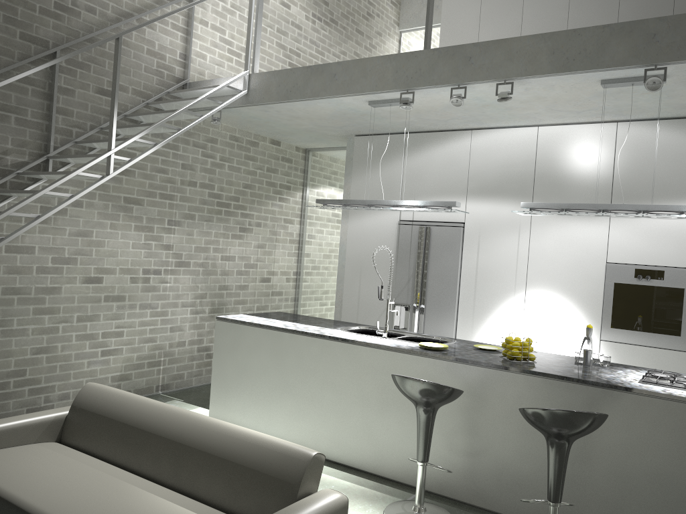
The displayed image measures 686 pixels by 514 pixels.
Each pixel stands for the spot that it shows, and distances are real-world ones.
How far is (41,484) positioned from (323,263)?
5231mm

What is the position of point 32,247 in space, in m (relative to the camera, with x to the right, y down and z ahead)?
(-2.64, -0.08, 5.04)

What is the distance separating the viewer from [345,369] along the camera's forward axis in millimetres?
4575

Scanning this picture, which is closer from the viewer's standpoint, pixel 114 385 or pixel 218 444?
pixel 218 444

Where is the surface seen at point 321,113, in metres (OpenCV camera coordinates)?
(-0.21, -1.43, 5.91)

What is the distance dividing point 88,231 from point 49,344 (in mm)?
1060

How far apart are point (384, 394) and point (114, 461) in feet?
6.27

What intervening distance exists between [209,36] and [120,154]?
70.5 inches

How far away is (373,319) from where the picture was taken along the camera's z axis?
665 centimetres

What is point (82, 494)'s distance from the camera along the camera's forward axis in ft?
9.16

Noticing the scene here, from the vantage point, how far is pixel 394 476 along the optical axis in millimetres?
4308

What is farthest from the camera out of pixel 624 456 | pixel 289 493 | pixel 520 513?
pixel 520 513

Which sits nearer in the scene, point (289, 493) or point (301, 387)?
point (289, 493)

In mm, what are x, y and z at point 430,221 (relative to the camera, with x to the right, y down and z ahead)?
(946, -381, 6432)

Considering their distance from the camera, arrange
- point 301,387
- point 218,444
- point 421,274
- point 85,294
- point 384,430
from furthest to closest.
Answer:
point 421,274, point 85,294, point 301,387, point 384,430, point 218,444

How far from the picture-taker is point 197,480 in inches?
117

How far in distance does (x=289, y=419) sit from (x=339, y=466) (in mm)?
583

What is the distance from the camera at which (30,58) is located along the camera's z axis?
485 centimetres

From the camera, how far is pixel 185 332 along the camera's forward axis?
6.51m

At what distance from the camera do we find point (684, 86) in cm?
422

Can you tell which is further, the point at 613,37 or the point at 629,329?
the point at 629,329

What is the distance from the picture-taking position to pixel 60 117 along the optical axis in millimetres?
5173

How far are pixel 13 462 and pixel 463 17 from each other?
306 inches
